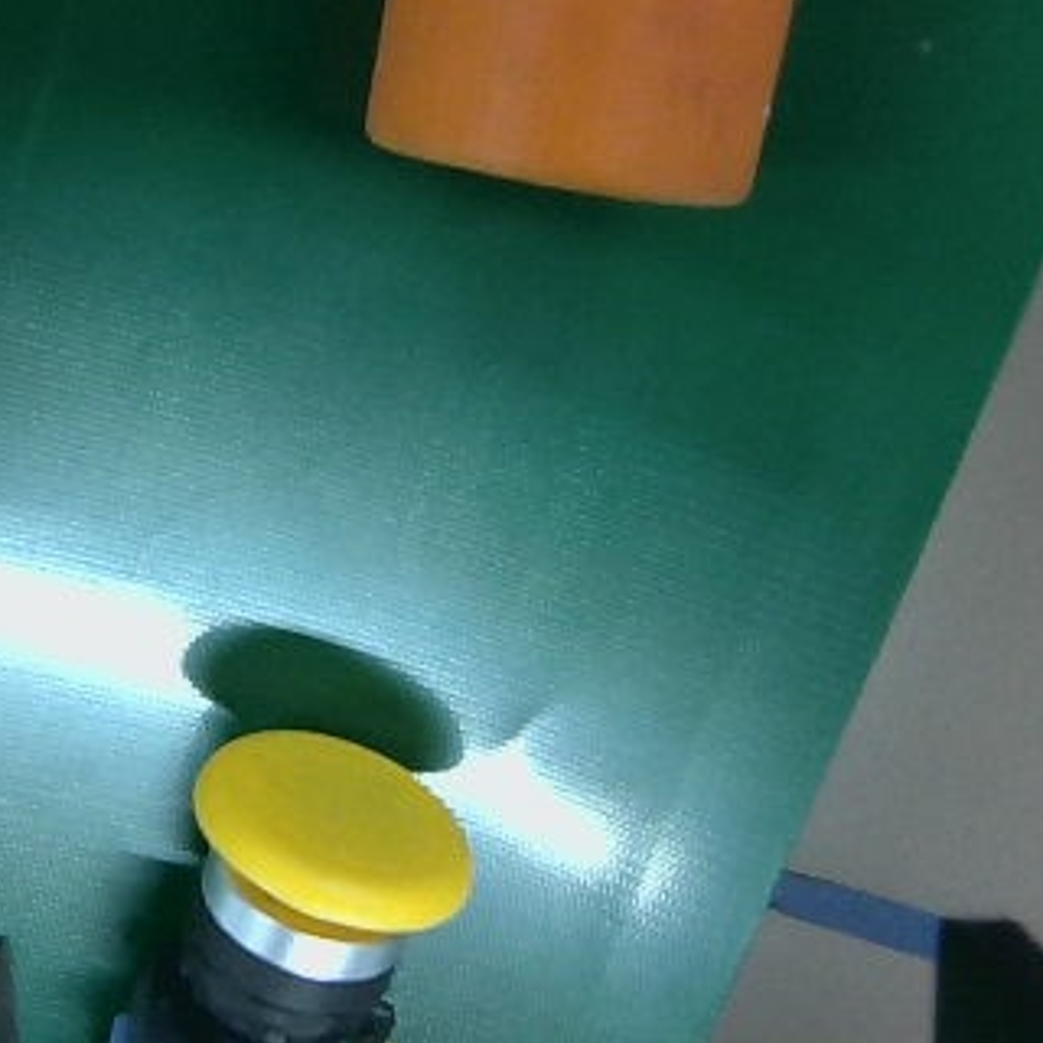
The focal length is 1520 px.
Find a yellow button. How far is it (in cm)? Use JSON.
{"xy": [321, 822], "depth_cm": 19.8}
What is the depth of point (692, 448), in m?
0.206
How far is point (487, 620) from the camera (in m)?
0.210
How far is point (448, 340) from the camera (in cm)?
20.1
